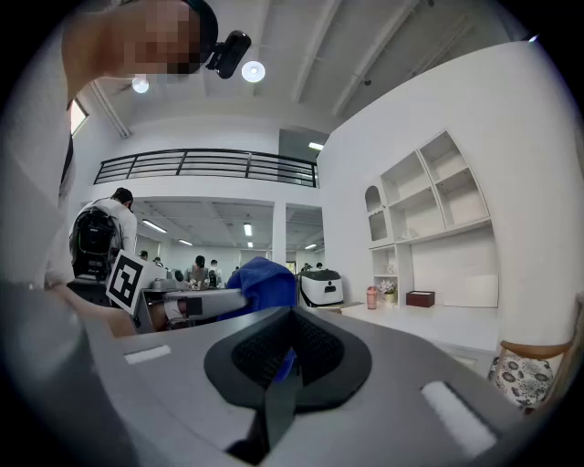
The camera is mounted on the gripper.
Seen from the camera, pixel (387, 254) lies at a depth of 1.3 m.
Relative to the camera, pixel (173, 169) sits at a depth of 2.3 m.
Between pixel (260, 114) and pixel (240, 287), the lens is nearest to pixel (240, 287).
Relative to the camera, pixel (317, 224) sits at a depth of 4.5 m.
